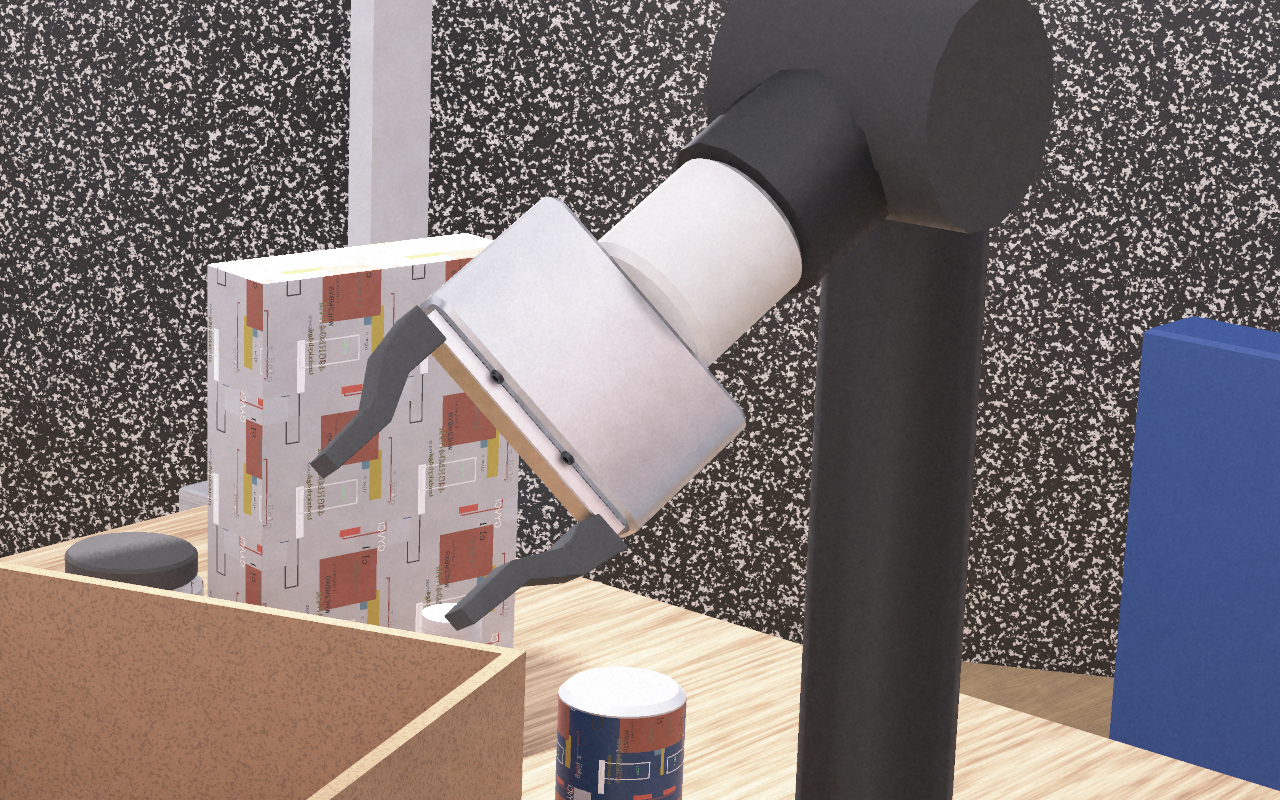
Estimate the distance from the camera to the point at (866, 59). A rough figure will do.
~93cm
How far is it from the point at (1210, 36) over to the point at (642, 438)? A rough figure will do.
~333cm
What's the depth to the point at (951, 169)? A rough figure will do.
~93cm
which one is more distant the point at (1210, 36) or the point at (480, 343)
the point at (1210, 36)
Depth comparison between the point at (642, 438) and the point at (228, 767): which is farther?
the point at (228, 767)
